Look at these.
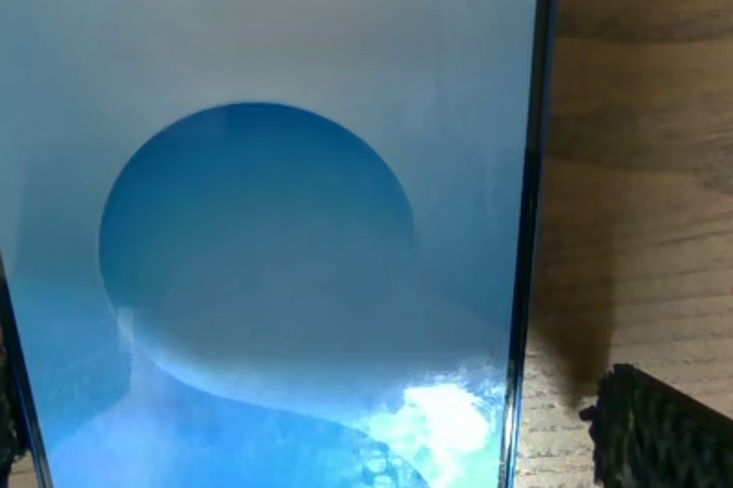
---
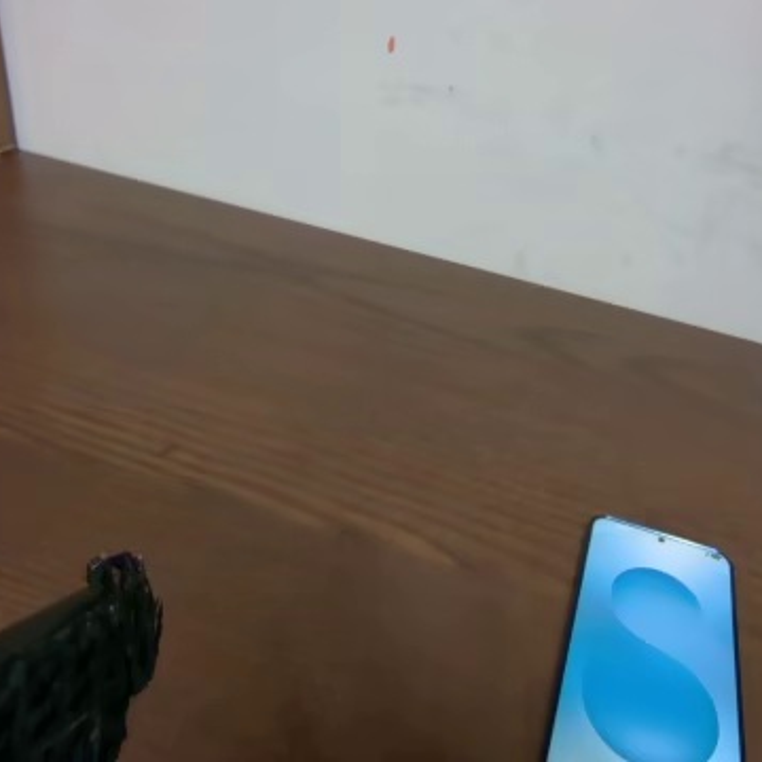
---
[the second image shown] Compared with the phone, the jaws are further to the left in the image.
